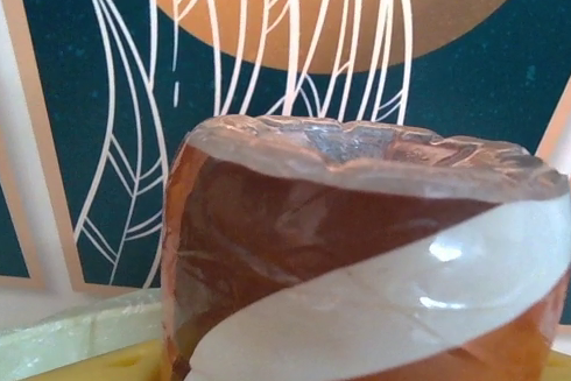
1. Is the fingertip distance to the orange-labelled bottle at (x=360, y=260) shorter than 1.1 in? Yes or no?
No
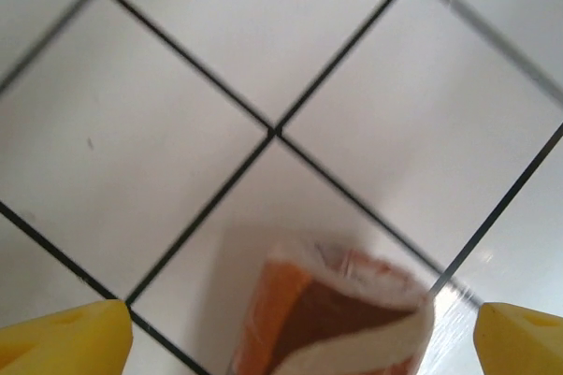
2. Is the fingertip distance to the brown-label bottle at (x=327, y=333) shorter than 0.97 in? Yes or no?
Yes
